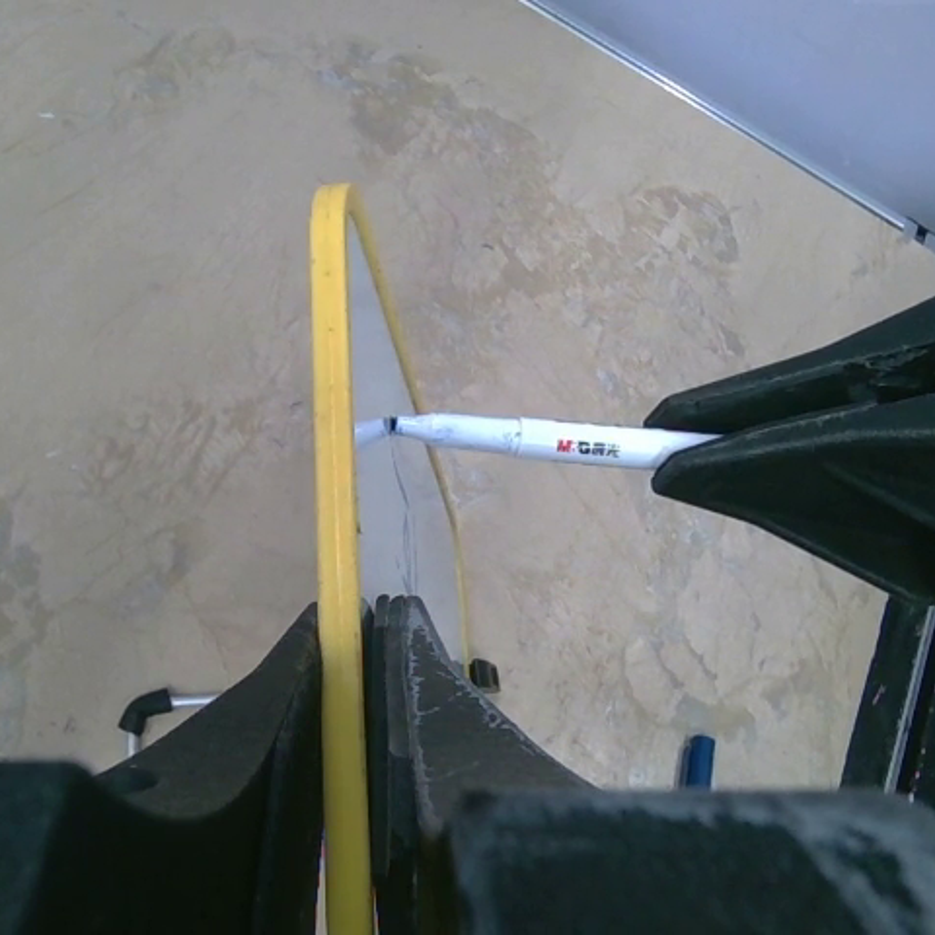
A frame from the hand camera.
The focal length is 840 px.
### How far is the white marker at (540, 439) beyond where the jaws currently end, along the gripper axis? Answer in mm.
66 millimeters

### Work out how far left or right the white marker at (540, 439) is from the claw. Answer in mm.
right 40 millimeters

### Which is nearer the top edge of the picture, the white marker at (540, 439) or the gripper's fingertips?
the white marker at (540, 439)

